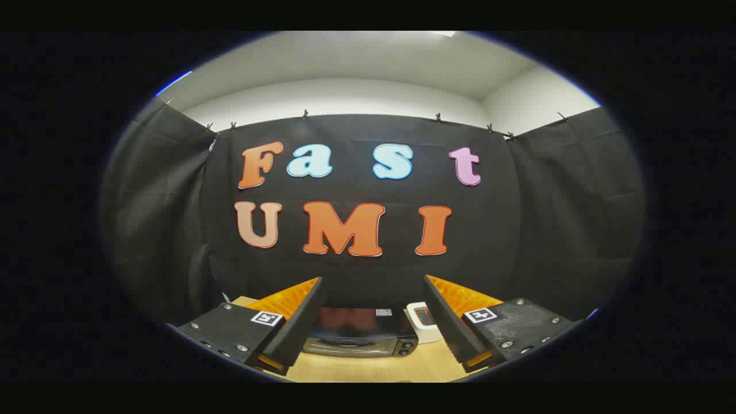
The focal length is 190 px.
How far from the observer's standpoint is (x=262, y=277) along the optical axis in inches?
32.17

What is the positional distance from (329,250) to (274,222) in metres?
0.319

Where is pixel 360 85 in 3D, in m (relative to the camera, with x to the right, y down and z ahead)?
(-0.136, -1.625, 1.606)

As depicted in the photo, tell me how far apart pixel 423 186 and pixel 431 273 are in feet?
1.628

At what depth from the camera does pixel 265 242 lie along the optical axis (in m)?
0.831

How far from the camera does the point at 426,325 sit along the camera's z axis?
53.4 centimetres

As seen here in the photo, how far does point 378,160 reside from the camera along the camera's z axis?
0.886 metres

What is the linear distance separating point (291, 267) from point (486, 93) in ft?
9.704

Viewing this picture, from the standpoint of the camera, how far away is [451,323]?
0.082 metres

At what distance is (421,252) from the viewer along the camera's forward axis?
33.94 inches

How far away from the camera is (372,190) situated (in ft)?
2.860

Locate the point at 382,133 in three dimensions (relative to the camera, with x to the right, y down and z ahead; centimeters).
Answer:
(5.2, -48.5, 90.2)

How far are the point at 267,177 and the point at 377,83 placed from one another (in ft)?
5.878

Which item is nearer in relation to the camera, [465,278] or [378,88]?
[465,278]

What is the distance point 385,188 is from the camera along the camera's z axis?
2.877ft

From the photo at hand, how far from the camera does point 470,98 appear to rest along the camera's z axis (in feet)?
5.873

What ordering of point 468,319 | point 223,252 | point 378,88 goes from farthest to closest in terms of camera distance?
point 378,88
point 223,252
point 468,319

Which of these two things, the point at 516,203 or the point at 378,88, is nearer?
the point at 516,203

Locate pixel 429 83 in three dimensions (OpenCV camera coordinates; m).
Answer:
(0.684, -1.815, 1.660)

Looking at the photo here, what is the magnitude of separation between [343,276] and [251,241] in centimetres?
52.4

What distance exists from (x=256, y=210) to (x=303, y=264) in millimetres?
402

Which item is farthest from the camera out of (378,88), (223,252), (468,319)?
(378,88)

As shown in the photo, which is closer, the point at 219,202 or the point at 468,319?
the point at 468,319
